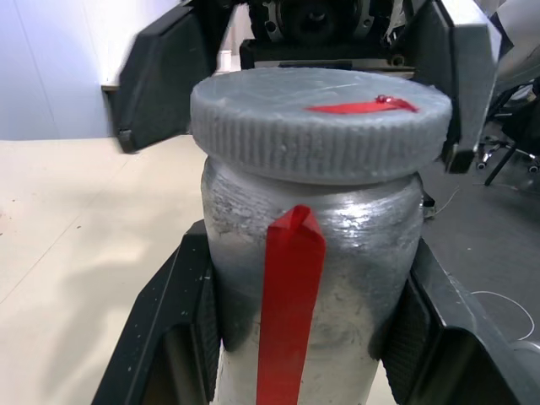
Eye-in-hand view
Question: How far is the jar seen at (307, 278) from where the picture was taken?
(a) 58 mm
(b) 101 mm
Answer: (a) 58 mm

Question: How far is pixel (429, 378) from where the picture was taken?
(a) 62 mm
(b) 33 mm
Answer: (a) 62 mm

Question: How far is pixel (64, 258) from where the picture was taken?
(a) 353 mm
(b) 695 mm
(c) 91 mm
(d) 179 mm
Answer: (a) 353 mm

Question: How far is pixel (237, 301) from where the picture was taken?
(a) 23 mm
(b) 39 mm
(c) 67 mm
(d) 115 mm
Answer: (c) 67 mm

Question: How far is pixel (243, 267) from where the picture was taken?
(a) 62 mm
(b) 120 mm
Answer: (a) 62 mm

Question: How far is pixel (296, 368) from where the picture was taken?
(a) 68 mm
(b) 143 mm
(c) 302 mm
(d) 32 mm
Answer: (a) 68 mm

